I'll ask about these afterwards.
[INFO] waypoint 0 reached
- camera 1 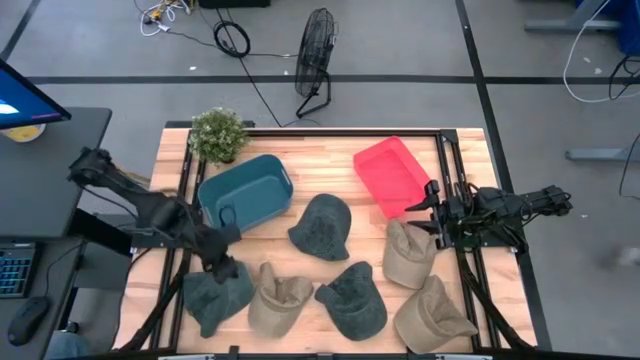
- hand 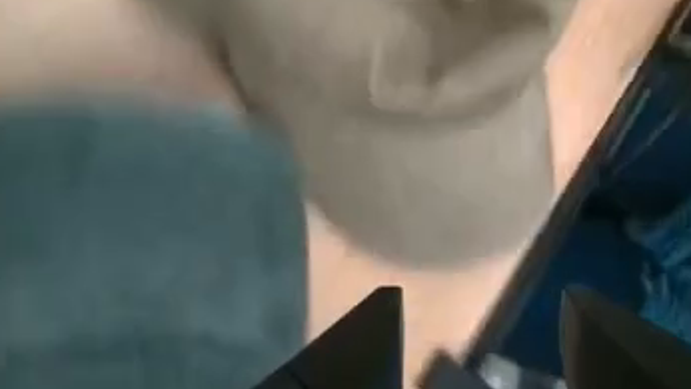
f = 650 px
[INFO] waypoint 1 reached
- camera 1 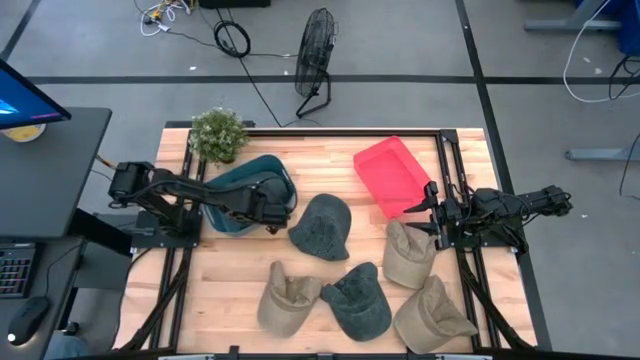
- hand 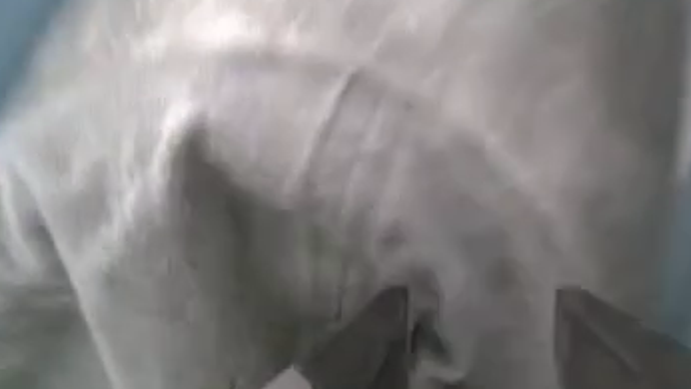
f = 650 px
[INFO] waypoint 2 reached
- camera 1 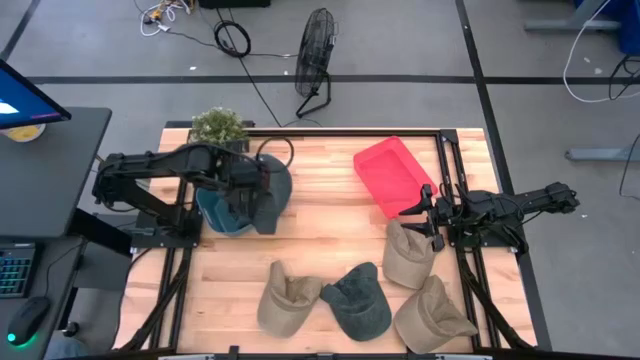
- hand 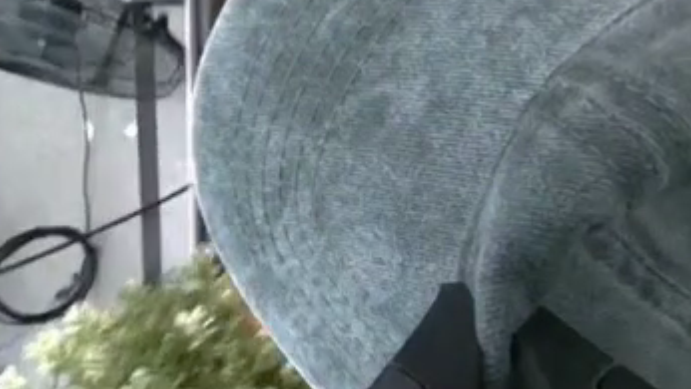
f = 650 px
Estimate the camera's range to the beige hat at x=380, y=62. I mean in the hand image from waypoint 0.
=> approximately 9.3 inches
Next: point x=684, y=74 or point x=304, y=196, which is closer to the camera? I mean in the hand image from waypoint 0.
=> point x=304, y=196
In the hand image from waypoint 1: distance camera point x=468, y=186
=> approximately 4.8 inches
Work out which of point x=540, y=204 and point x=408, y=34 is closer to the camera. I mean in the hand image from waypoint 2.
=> point x=540, y=204
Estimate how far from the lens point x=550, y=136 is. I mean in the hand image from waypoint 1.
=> approximately 4.8 inches
